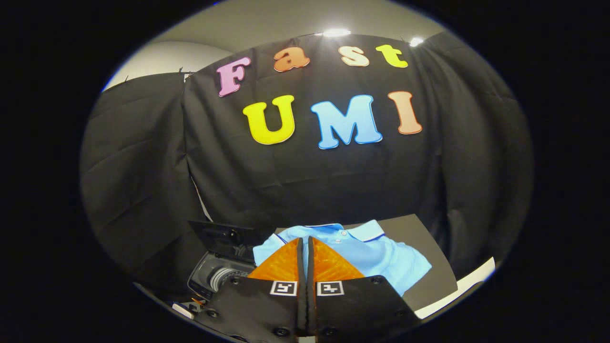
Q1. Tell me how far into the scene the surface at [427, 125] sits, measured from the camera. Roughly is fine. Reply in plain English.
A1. It's about 648 mm away.

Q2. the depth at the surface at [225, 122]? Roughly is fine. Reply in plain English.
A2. It's roughly 784 mm from the lens.

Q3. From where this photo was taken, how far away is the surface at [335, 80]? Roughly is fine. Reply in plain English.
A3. Approximately 697 mm.

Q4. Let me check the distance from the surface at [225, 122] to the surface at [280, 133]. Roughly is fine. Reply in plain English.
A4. Close to 367 mm.

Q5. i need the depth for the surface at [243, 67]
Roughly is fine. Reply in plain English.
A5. 708 mm from the camera.

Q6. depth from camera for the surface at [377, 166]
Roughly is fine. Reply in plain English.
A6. Close to 789 mm.

